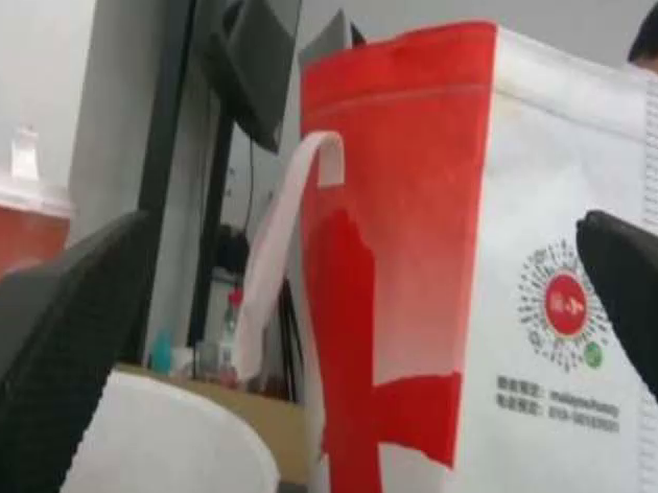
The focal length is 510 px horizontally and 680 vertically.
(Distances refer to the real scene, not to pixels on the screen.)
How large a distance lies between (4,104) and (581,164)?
86.2 centimetres

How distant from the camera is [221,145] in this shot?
1369 millimetres

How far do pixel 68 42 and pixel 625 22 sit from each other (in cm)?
268.8

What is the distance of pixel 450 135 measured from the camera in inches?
9.39

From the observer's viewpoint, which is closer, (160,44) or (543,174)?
(543,174)

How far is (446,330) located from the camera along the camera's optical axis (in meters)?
0.224

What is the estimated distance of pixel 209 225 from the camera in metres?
1.394

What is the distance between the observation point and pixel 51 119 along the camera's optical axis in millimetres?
796

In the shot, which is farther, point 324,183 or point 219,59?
point 219,59

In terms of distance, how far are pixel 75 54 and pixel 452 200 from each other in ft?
2.461

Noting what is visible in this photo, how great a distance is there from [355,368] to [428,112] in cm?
10.3

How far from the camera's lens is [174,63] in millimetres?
898

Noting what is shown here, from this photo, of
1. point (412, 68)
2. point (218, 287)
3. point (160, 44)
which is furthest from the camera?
point (218, 287)

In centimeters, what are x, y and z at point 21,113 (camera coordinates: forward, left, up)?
(80.2, 49.4, 16.1)

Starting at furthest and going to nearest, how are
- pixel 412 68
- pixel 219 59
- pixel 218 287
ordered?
1. pixel 218 287
2. pixel 219 59
3. pixel 412 68

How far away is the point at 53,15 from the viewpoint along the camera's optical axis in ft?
2.574

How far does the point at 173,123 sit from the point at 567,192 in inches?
31.06

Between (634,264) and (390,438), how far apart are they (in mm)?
152

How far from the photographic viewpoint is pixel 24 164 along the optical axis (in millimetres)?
438

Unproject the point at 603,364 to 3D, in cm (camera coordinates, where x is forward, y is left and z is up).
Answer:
(22.3, -12.0, -3.8)

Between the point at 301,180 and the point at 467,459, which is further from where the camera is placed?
the point at 301,180

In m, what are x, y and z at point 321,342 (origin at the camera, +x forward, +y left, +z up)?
(0.295, 0.004, -0.041)

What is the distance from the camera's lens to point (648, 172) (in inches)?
9.42
